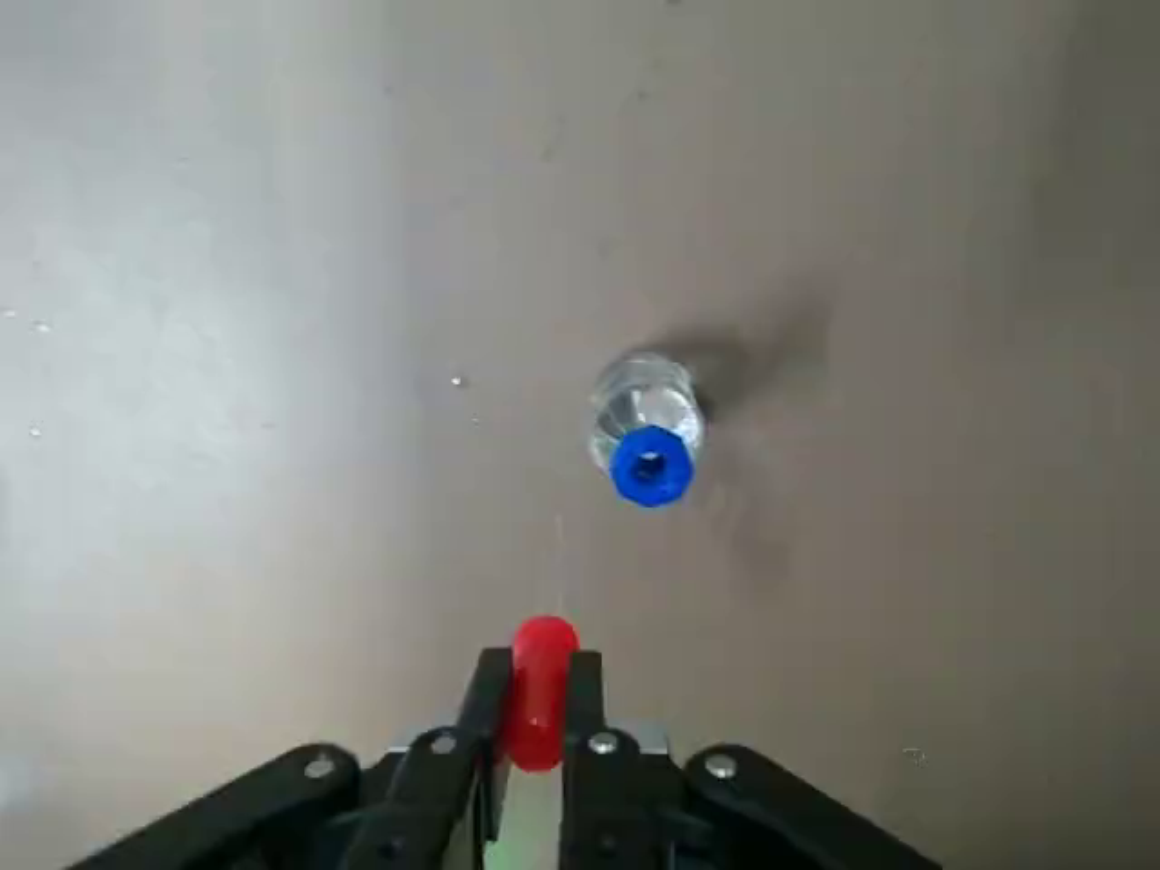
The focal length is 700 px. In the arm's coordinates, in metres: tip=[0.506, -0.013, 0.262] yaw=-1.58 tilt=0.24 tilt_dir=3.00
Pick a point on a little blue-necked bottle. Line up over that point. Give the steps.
Little blue-necked bottle: at (647, 423)
Going straight down, the gripper lands at: (543, 683)
Offset right in the image ≈ 0.033 m
Offset up in the image ≈ -0.003 m
Image right, in the arm's axes = (cos(yaw), sin(yaw)) = (cos(-1.58), sin(-1.58)) = (-0.009, -1.000)
Image up, in the arm's axes = (-sin(yaw), cos(yaw)) = (1.000, -0.009)
Move = offset right × image right + offset up × image up = 0.033 × (-0.009, -1.000) + (-0.003) × (1.000, -0.009) = (-0.003, -0.033) m
New position = tip + move = (0.506, -0.013) + (-0.003, -0.033) = (0.503, -0.046) m
Distance to move = √((-0.003)² + (-0.033)²) = 0.033 m
Lined up to begin with (within 0.02 m)? 0.033 ≥ 0.02, so no
